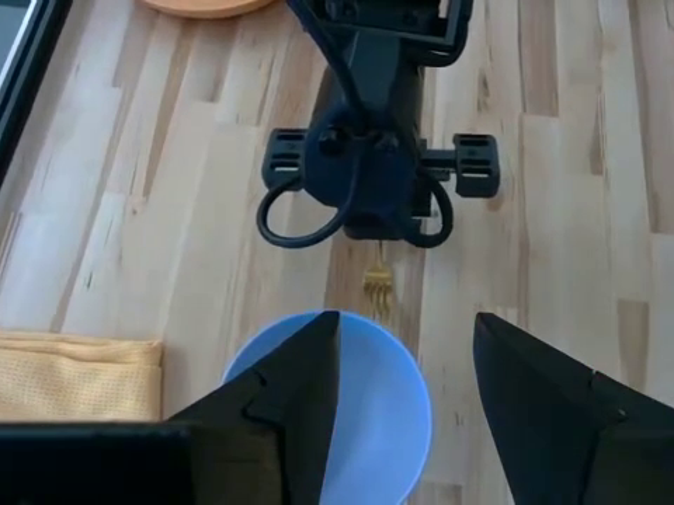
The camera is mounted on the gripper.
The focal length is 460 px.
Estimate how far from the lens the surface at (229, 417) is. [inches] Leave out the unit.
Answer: 2.4
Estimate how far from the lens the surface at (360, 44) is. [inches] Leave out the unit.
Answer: 9.1
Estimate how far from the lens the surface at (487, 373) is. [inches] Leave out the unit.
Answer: 3.6
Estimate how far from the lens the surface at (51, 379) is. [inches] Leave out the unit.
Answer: 15.0
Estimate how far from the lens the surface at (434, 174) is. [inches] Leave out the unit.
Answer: 9.7
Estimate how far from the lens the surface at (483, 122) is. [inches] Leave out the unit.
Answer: 18.5
